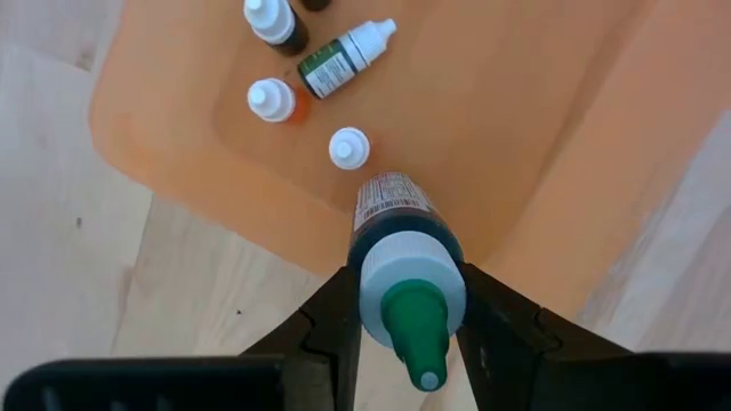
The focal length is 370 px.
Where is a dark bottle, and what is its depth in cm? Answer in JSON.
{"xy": [278, 26], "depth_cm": 14.4}
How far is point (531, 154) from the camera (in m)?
0.187
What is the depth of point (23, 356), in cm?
23.4
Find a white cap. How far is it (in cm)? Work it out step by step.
Pixel: (348, 143)
Edges: (349, 127), (349, 169)
Size in the image = 169 - 127 = 42 px
True size: about 1.7 cm
Distance = focal length * true size / size in the image = 370 * 1.7 / 42 = 15.0 cm
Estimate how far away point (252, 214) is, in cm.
20.4
